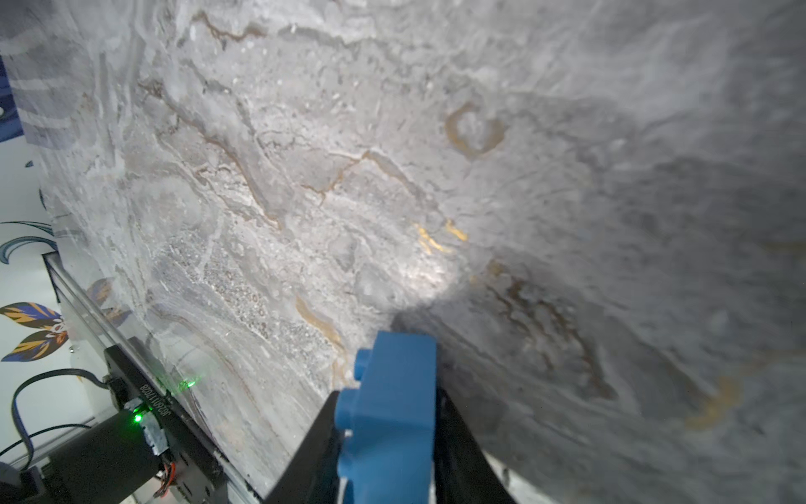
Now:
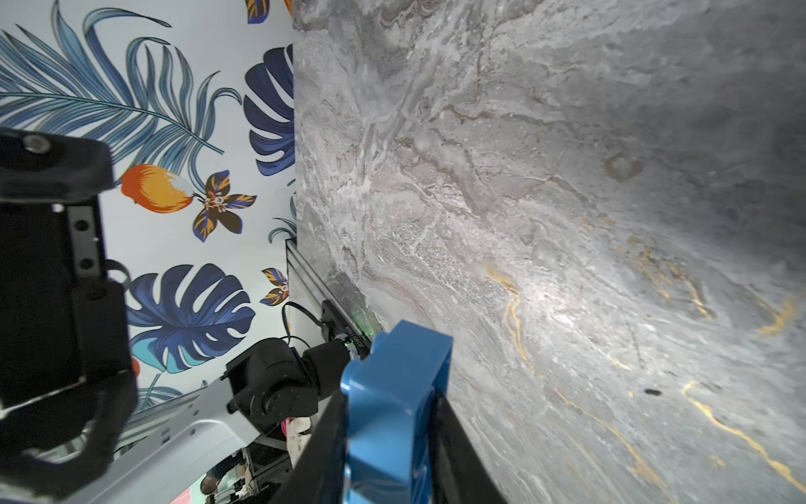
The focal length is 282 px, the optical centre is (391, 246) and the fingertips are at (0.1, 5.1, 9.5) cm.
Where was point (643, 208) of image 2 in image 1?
[509, 210]
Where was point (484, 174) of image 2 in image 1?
[270, 146]
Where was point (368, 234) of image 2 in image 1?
[140, 247]
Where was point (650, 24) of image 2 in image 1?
out of view
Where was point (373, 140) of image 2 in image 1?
[110, 85]
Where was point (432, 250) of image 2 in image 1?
[224, 276]
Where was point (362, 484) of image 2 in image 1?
out of view
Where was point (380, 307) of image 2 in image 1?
[180, 358]
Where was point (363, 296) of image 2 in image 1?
[156, 342]
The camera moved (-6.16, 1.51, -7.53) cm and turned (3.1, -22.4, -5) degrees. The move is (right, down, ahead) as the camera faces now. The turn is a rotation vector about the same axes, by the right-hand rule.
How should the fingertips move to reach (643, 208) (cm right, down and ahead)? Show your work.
In image 1: (509, 210)
Lens distortion: small
Without the rotation = (509, 210) rotated by (-3.1, 22.4, 5) degrees = (676, 236)
Disparity in x = 676 - 643 = 33 px
Pixels from centre = 676 - 391 = 285 px
Depth = (focal length * move right - pixels from centre * move ahead) / disparity = (282 * (-6.16) - 285 * (-7.53)) / 33 = (-1737.12 - (-2146.05)) / 33 = 408.93 / 33 = 12.4 cm
Right of the camera = (x - centre x) * depth / focal length = (643 - 391) * 12.4 / 282 = 11.1 cm
Down from the camera = (y - centre y) * depth / focal length = (208 - 246) * 12.4 / 282 = -1.7 cm
Offset = (right, down, depth) - fingertips = (11.1, -1.7, 12.4) - (0.1, 5.1, 9.5) = (11.0, -6.8, 2.9) cm
Between the fingers? no
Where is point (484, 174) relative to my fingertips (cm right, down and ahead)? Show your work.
In image 1: (270, 146)
Lens distortion: small
Without the rotation = (270, 146) rotated by (-3.1, 22.4, 5) degrees = (395, 165)
Disparity in x = 395 - 484 = -89 px
Pixels from centre = 395 - 391 = 4 px
Depth = (focal length * move right - pixels from centre * move ahead) / disparity = (282 * (-6.16) - 4 * (-7.53)) / (-89) = (-1737.12 - (-30.12)) / (-89) = -1707 / (-89) = 19.2 cm
Right of the camera ≈ 6.3 cm
Down from the camera ≈ -4.6 cm
Offset = (right, down, depth) - fingertips = (6.3, -4.6, 19.2) - (0.1, 5.1, 9.5) = (6.2, -9.7, 9.7) cm
Between the fingers? no
